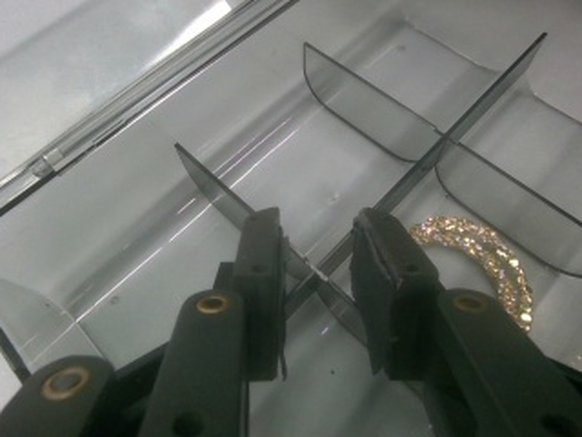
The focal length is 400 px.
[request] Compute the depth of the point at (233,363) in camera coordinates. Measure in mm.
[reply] 55
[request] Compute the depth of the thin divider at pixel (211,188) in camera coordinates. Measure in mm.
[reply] 129
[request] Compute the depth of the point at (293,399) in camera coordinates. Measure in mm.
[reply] 113
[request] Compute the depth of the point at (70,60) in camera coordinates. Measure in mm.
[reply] 173
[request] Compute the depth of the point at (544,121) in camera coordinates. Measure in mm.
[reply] 154
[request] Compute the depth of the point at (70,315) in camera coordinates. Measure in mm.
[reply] 124
